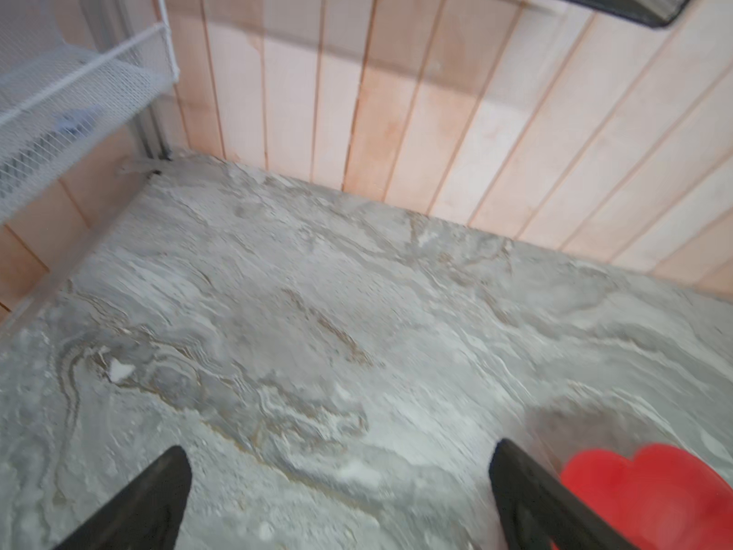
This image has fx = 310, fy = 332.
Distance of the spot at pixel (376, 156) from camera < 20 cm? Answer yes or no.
No.
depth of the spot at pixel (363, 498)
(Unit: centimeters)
24.5
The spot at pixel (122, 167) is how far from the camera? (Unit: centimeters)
39.5
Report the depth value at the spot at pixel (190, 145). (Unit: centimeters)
45.3
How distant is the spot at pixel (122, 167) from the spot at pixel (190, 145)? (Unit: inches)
3.8
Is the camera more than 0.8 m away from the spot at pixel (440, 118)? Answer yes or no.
No.
